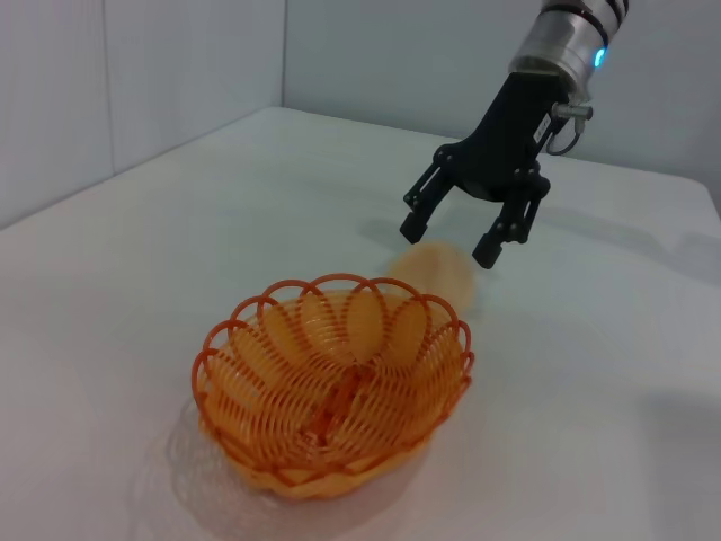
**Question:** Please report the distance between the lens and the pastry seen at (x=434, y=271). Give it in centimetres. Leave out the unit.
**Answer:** 47.6

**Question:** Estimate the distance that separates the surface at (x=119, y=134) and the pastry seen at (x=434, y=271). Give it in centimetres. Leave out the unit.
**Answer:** 34.3

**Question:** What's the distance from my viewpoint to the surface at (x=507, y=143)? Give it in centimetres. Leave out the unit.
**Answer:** 47.3

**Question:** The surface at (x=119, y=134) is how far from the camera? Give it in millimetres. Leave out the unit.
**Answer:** 641

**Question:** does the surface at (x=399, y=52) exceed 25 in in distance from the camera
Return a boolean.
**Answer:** true

